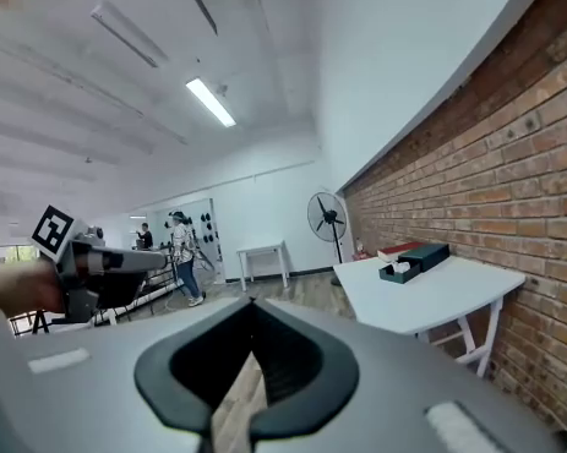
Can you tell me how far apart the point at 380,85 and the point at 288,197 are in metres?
2.773

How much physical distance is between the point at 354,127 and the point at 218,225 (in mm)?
3207

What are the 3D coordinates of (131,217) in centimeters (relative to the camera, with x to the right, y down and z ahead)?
(-425.3, -18.9, 416.7)

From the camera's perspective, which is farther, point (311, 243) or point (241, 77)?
point (311, 243)

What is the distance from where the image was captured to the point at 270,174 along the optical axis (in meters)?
3.574

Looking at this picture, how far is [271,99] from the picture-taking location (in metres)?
2.775

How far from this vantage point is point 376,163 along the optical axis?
1.558 m

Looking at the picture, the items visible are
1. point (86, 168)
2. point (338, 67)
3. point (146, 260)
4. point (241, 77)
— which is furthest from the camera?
point (86, 168)

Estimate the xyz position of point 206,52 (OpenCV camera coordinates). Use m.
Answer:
(-0.858, -2.098, 1.537)

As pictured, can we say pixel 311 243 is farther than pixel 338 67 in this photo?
Yes

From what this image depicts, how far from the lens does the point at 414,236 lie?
1194 mm

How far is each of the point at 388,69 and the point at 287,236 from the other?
309.5 cm

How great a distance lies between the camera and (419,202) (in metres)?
1.054

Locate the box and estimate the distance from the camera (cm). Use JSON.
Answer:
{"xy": [404, 263], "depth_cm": 82.9}

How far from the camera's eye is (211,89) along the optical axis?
6.118ft

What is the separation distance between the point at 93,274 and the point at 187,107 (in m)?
3.467

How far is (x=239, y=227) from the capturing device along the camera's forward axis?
146.87 inches

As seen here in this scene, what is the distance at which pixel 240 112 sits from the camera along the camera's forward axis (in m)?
2.974
